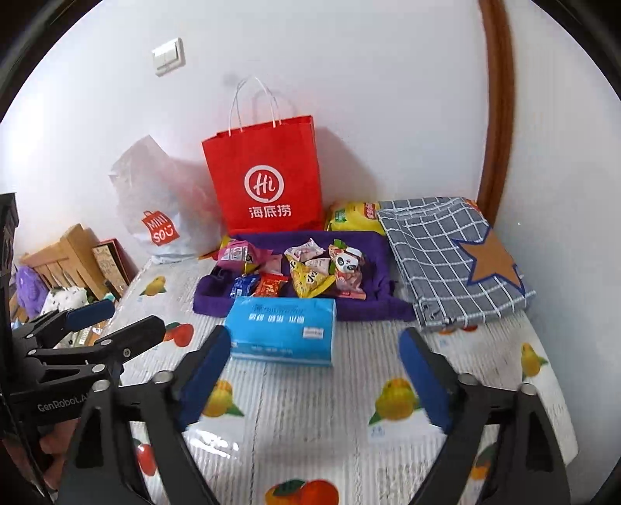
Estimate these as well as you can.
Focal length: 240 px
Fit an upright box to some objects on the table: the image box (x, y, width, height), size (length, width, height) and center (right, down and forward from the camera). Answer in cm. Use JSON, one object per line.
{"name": "blue box", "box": [224, 297, 112, 69], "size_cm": [14.7, 8.1, 6.1], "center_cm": [-4.1, 11.7, 32.3]}

